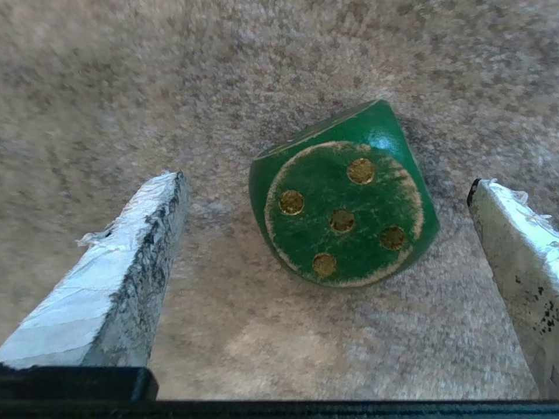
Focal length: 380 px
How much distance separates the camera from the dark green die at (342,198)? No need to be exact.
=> 11 cm.
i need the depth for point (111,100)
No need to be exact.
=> 17 cm.
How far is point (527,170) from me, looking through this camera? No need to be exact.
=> 14 cm.
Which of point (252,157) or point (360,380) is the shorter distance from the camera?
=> Point (252,157).
